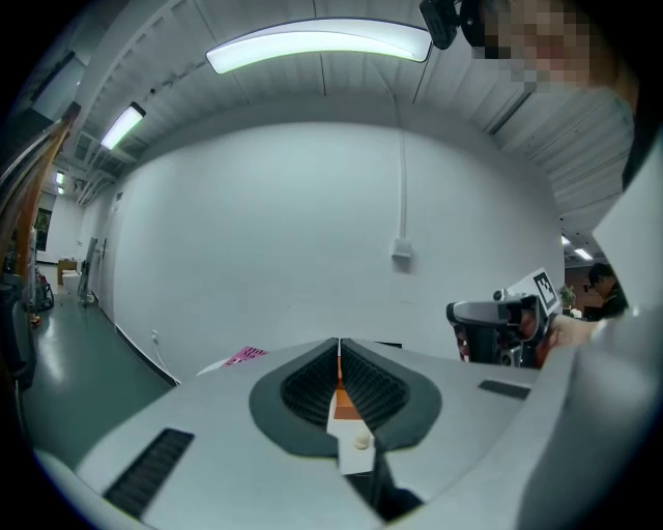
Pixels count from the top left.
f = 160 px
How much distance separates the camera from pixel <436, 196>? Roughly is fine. approximately 77 cm
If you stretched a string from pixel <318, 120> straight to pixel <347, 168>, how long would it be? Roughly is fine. approximately 50 cm
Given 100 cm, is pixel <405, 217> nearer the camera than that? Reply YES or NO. YES
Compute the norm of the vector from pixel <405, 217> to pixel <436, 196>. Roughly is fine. approximately 26 cm
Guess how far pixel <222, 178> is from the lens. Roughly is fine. approximately 88 cm
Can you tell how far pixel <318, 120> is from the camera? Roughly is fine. approximately 87 cm
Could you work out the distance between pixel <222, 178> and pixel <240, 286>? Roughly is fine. approximately 77 cm
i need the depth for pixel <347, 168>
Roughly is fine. approximately 82 cm
